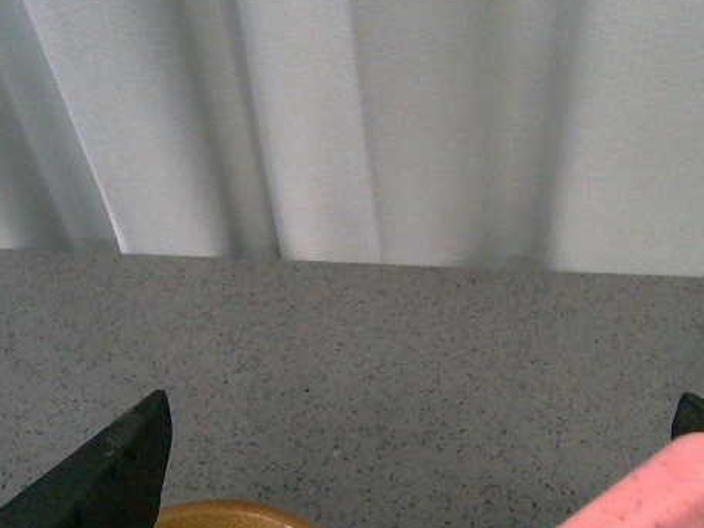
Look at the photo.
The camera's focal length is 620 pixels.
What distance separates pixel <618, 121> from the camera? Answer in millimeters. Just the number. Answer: 345
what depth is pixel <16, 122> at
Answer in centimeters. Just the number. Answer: 46.7
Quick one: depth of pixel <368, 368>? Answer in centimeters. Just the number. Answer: 35.2
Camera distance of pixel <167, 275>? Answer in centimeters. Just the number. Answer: 44.1
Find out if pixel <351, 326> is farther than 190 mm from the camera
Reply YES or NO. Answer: YES.
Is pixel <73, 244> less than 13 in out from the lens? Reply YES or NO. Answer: NO.
